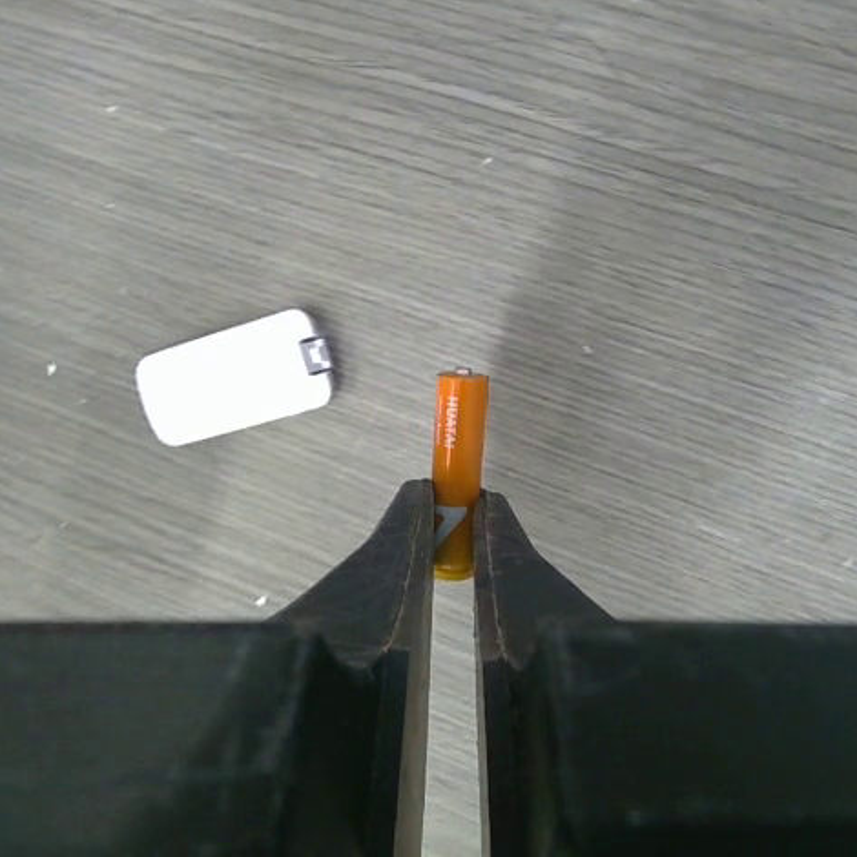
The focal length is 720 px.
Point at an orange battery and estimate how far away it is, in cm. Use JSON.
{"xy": [462, 391], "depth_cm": 13.9}
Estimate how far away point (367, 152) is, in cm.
18.3
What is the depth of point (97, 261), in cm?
20.5
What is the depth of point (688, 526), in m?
0.185
